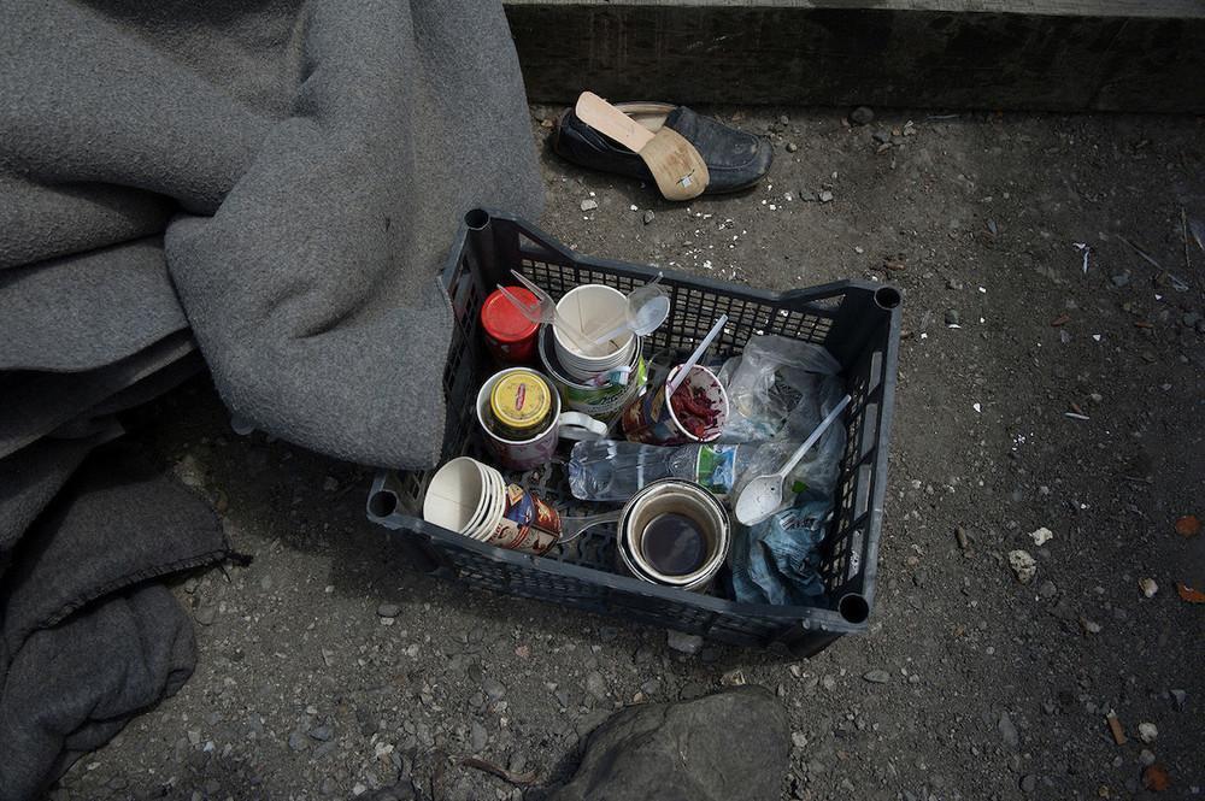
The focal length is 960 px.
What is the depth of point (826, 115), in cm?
131.5
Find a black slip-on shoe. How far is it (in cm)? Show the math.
Location: (697, 129)
Endpoints: (552, 134), (771, 155)
Size in pixels = sqrt((771 - 552)^2 + (155 - 134)^2) = 220 px
Actual size ≈ 28.6 cm
Distance = focal length * actual size / size in pixels = 960 * 28.6 / 220 = 124.8 cm
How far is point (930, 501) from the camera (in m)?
1.090
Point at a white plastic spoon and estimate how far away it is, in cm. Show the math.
Location: (771, 483)
Endpoints: (740, 520), (848, 396)
Size in pixels = sqrt((848 - 740)^2 + (520 - 396)^2) = 164 px
Actual size ≈ 16.5 cm
Distance = focal length * actual size / size in pixels = 960 * 16.5 / 164 = 96.6 cm
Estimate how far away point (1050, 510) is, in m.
1.087
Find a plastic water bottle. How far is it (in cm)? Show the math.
Location: (651, 466)
Endpoints: (569, 471), (752, 457)
Size in pixels = sqrt((752 - 569)^2 + (471 - 457)^2) = 184 px
Actual size ≈ 19.3 cm
Distance = focal length * actual size / size in pixels = 960 * 19.3 / 184 = 100.7 cm
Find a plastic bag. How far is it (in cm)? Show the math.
Location: (785, 411)
Endpoints: (766, 335), (804, 489)
Size in pixels = sqrt((804 - 766)^2 + (489 - 335)^2) = 159 px
Actual size ≈ 16.9 cm
Distance = focal length * actual size / size in pixels = 960 * 16.9 / 159 = 102.0 cm
